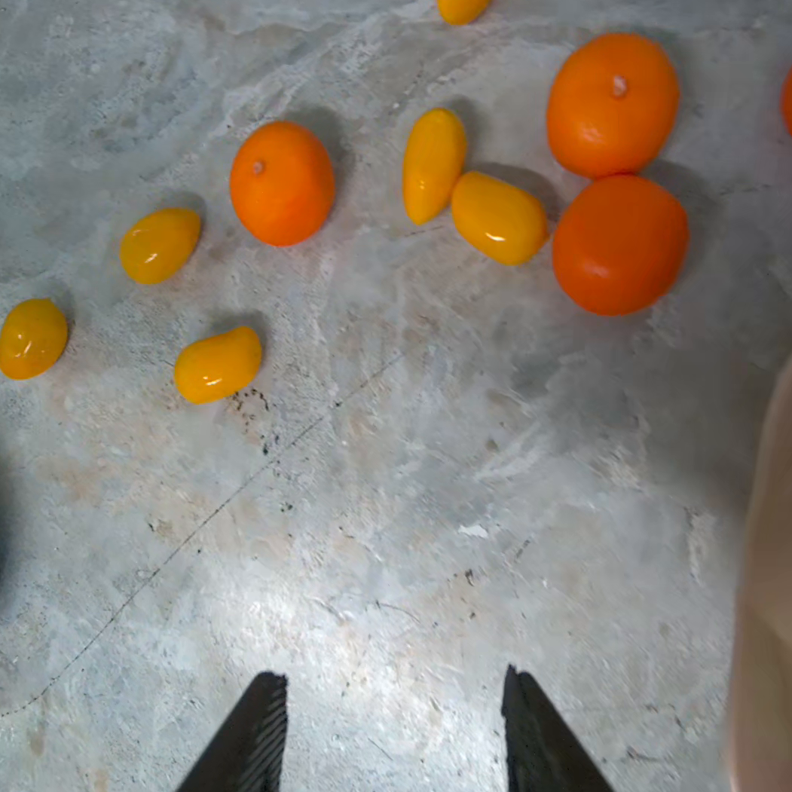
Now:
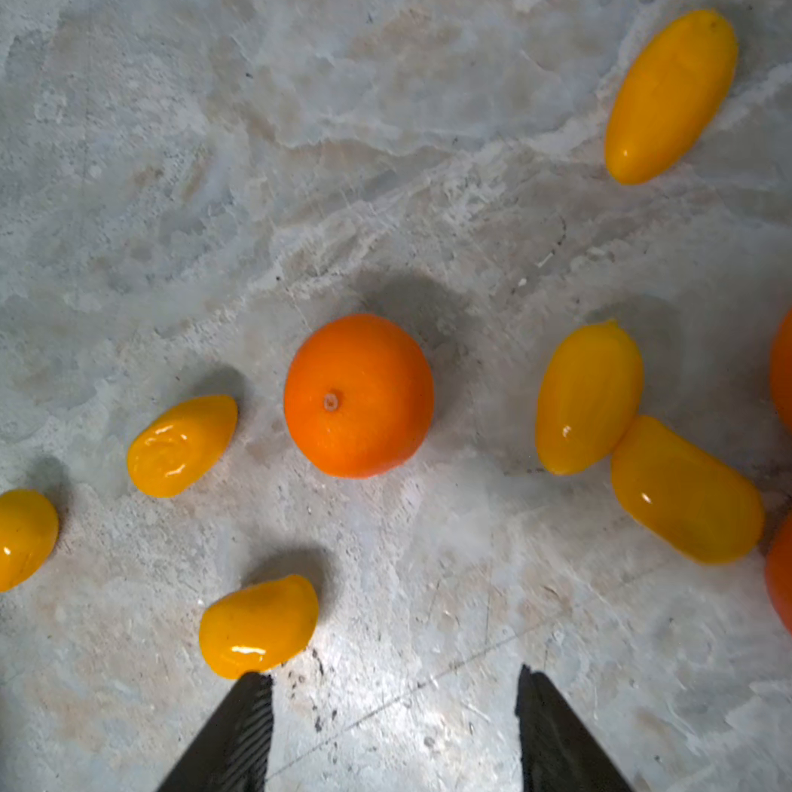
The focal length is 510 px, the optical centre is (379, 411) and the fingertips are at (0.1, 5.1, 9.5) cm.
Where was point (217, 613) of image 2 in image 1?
[188, 351]
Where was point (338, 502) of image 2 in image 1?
[275, 280]
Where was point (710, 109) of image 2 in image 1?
out of view
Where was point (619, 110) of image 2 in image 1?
out of view
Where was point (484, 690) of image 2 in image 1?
[383, 399]
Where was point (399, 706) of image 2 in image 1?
[323, 423]
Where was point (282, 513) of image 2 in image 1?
[235, 295]
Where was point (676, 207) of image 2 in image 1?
[492, 43]
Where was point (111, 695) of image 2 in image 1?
[109, 459]
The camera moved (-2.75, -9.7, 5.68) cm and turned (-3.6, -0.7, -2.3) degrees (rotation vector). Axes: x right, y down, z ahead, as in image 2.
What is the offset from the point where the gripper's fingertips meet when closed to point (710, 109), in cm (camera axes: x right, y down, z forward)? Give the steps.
Match in image 1: out of view, so can't triangulate
Estimated depth ≈ 12.0 cm
Right of the camera ≈ 7.8 cm
Down from the camera ≈ -6.6 cm
Offset = (right, down, depth) - fingertips = (7.8, -6.6, 12.0) - (0.1, 5.1, 9.5) = (7.7, -11.7, 2.5) cm
Between the fingers? no
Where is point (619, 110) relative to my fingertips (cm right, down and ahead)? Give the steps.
Match in image 1: out of view, so can't triangulate
Estimated depth ≈ 12.7 cm
Right of the camera ≈ 6.0 cm
Down from the camera ≈ -7.0 cm
Offset = (right, down, depth) - fingertips = (6.0, -7.0, 12.7) - (0.1, 5.1, 9.5) = (5.9, -12.1, 3.2) cm
Between the fingers? no
